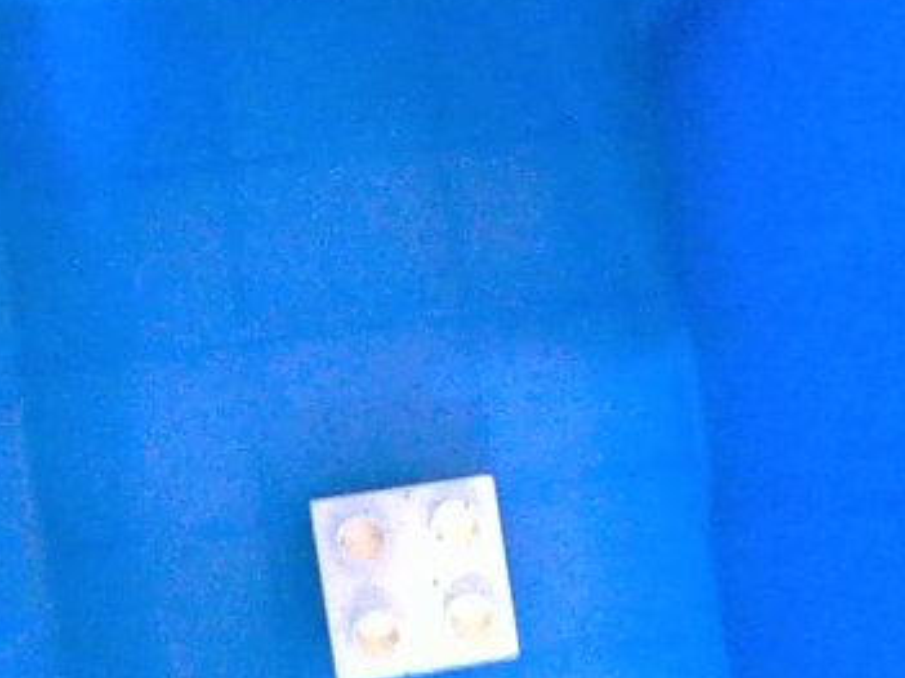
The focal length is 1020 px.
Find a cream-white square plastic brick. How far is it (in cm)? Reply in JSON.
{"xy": [411, 581], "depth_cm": 17.1}
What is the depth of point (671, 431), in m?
0.197
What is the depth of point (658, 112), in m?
0.199
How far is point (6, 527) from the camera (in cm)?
17.1
